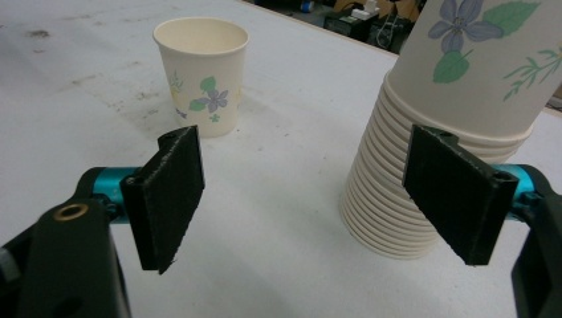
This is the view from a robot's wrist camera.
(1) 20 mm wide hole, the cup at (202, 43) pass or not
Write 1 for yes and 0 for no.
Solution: 0
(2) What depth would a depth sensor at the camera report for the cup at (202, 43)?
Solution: Around 250 mm
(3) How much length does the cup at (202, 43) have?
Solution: Around 99 mm
